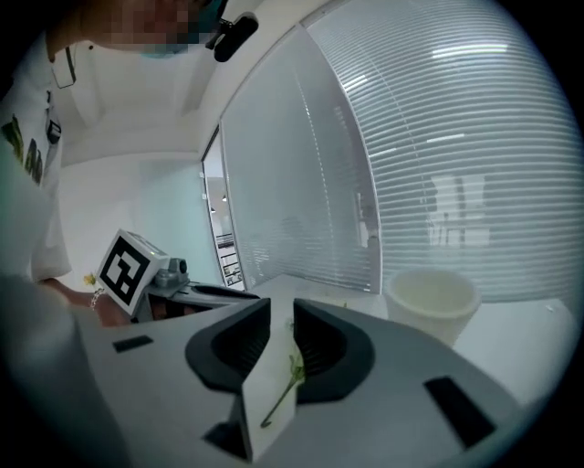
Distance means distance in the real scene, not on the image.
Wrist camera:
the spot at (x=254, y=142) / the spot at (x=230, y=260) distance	197.1cm.
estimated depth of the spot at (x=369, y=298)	41.1cm.
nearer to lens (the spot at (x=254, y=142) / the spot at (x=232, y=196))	The spot at (x=254, y=142).
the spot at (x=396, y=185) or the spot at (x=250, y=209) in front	The spot at (x=396, y=185).
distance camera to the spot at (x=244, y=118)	84.6cm.
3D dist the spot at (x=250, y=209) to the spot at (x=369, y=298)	87.5cm.
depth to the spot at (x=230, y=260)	224.5cm.
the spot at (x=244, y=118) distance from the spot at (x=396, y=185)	110.4cm.
